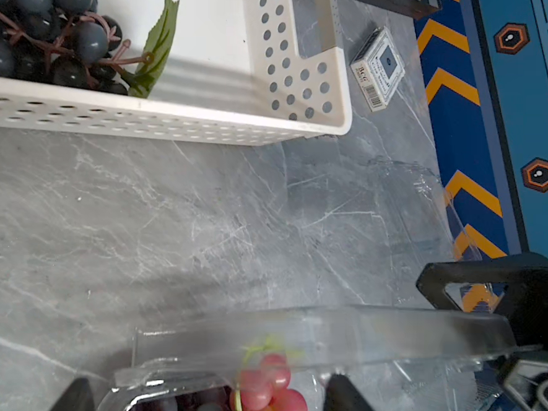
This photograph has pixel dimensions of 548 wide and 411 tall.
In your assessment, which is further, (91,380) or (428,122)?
(428,122)

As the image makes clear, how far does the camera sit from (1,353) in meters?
0.20

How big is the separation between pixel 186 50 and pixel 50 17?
0.450ft

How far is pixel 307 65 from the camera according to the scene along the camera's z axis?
13.02 inches

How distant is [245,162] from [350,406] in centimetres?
26.9

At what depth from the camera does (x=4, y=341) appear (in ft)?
0.65

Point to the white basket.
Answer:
(82, 116)

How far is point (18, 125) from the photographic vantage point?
0.20 metres

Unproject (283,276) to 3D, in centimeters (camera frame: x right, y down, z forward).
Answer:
(0.5, 5.5, 36.8)

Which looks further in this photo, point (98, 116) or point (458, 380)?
point (458, 380)

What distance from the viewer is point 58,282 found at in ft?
0.73

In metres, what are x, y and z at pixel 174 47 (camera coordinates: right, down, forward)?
(-0.076, -0.112, 0.299)

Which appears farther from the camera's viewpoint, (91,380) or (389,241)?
(389,241)

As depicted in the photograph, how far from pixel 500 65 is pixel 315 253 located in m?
0.47

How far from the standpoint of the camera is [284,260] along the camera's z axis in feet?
1.22

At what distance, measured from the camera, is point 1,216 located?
0.20 m

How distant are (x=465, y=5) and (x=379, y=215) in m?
0.41

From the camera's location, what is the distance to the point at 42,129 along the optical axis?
214 mm
